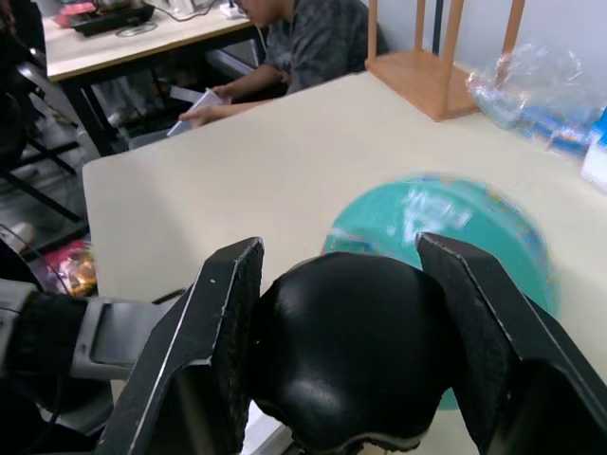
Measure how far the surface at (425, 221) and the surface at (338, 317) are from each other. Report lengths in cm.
18.6 cm

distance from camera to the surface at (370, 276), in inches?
3.2 in

